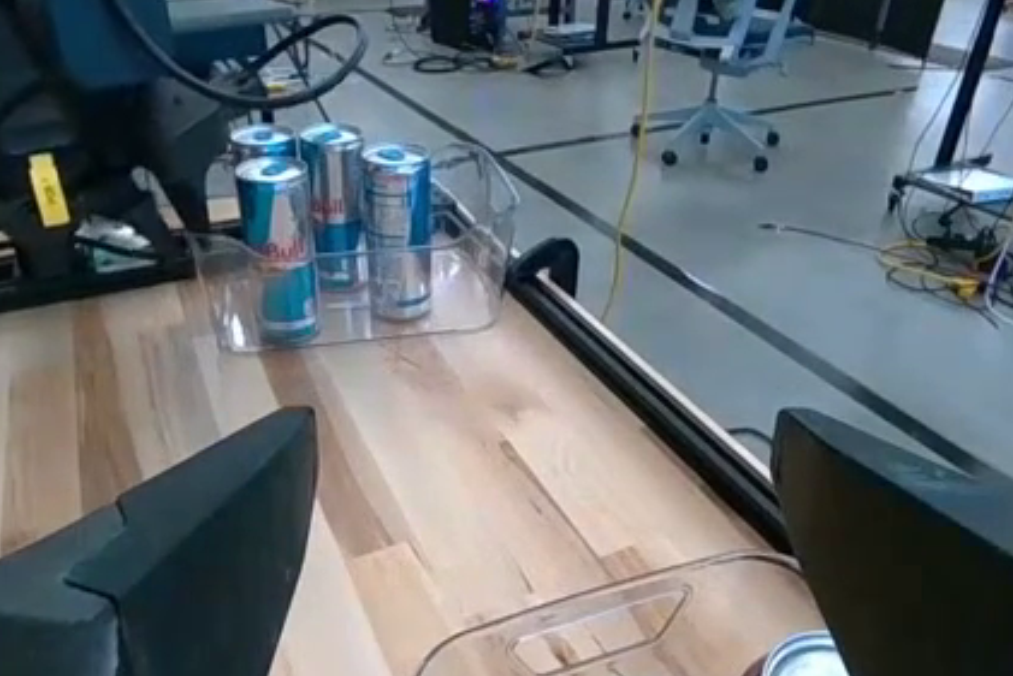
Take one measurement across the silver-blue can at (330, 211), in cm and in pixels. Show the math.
Physical span: about 13.3 cm
Opposite edges: (330, 123), (330, 289)
Apparent span = 289 - 123 = 166 px
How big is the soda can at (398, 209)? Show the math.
Physical span: about 13.9 cm
Opposite edges: (398, 145), (398, 318)
Apparent span = 318 - 145 = 173 px
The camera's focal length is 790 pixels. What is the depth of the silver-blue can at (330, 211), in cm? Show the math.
Distance = focal length * physical span / apparent span = 790 * 13.3 / 166 = 63.3 cm
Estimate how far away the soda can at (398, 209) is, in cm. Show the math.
Distance = focal length * physical span / apparent span = 790 * 13.9 / 173 = 63.5 cm
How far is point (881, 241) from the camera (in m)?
2.919
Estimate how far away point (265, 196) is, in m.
0.558
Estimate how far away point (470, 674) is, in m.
0.378
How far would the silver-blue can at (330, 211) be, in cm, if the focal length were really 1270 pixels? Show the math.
Distance = focal length * physical span / apparent span = 1270 * 13.3 / 166 = 101.8 cm
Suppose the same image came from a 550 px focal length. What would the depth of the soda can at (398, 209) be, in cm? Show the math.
Distance = focal length * physical span / apparent span = 550 * 13.9 / 173 = 44.2 cm
